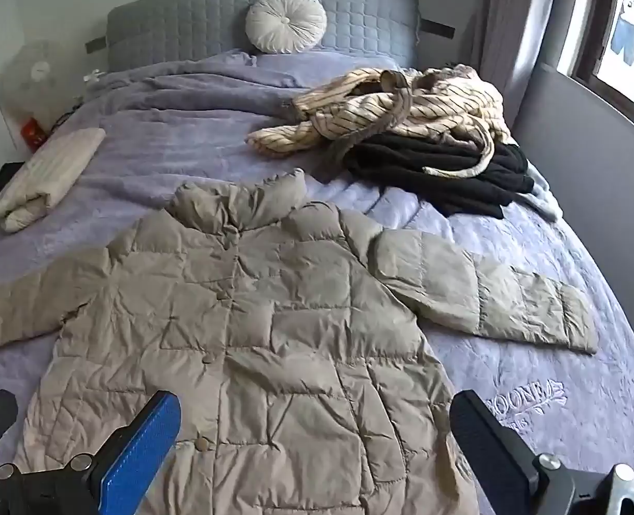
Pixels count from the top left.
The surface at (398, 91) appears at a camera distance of 60cm.
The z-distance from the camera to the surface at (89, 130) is 77cm.
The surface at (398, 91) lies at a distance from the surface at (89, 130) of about 92cm.
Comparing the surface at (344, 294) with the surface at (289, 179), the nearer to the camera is the surface at (344, 294).
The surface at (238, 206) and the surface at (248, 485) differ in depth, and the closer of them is the surface at (248, 485).
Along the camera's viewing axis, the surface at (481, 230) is 56cm out.
